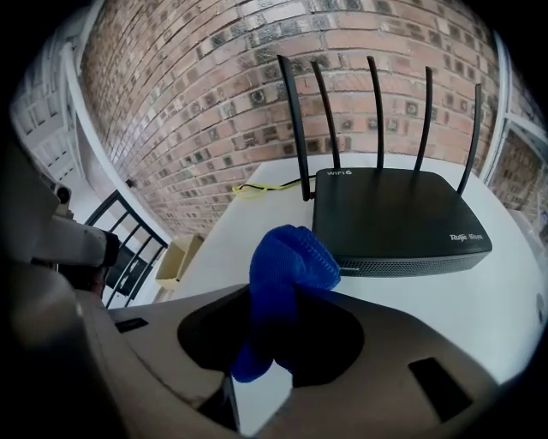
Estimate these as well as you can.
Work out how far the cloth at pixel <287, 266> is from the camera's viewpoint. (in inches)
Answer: 3.6
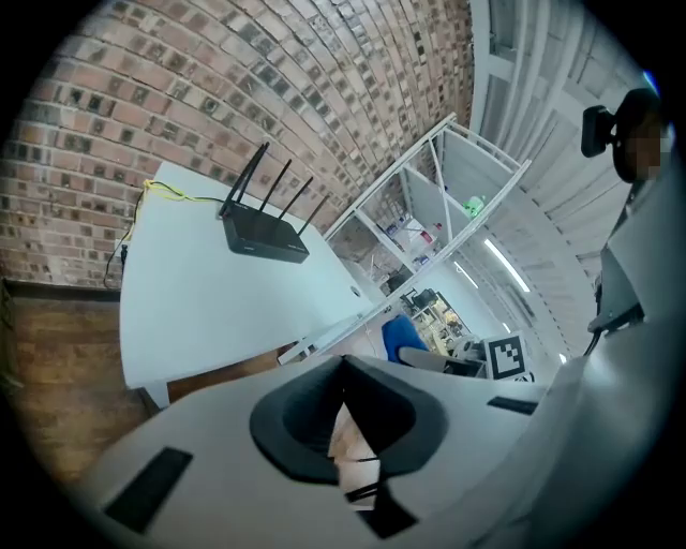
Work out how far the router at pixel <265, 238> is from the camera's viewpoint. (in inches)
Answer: 15.4
